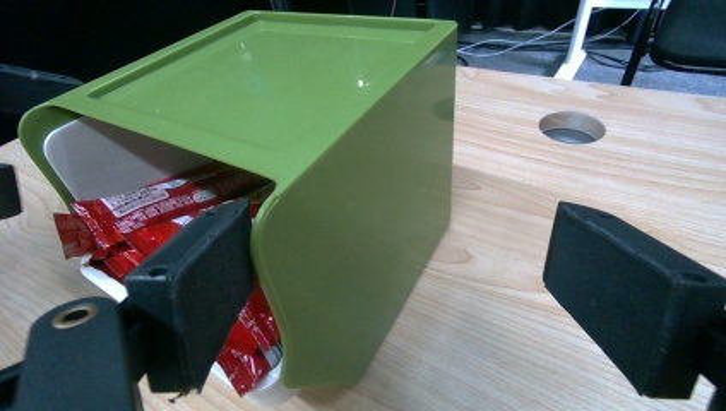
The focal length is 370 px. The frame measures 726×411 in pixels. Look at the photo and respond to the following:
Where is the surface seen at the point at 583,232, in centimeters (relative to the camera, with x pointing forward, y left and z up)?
(8.2, -4.9, -0.6)

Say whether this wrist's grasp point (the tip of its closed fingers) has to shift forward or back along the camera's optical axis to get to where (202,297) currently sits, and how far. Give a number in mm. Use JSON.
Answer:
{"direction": "back", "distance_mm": 47}

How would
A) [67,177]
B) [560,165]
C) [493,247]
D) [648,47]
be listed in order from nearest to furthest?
[67,177], [493,247], [560,165], [648,47]

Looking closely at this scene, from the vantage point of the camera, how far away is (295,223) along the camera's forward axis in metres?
0.102

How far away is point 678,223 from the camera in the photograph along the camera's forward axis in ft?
0.738

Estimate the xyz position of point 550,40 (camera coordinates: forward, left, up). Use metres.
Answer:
(1.777, -0.904, 0.792)

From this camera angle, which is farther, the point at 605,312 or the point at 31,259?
the point at 31,259

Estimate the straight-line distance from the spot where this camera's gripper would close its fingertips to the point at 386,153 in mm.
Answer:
36

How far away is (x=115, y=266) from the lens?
16.1cm

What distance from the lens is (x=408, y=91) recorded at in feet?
0.457

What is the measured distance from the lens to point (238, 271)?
8.0 centimetres

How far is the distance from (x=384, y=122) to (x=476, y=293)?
4.95 inches

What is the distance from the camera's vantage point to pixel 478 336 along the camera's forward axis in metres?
0.191

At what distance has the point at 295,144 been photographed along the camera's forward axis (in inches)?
4.23

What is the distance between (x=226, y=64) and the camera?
173mm

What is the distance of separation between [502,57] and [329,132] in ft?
6.342

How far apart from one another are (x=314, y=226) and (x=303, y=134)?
0.029m

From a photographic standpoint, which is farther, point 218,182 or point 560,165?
point 560,165

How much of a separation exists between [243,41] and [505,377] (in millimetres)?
213

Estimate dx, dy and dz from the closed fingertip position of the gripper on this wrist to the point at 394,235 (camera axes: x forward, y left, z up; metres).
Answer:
(0.055, -0.006, -0.007)

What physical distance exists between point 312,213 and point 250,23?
0.534 ft

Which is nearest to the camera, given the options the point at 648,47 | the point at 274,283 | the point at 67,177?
the point at 274,283

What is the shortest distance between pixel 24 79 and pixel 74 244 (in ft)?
0.347

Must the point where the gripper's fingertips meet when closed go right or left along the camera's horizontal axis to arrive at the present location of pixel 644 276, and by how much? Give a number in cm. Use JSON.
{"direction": "right", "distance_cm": 4.2}

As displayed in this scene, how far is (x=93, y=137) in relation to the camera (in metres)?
0.166

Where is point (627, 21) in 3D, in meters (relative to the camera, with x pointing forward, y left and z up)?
(1.588, -1.140, 0.790)

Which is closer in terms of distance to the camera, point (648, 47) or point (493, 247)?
point (493, 247)
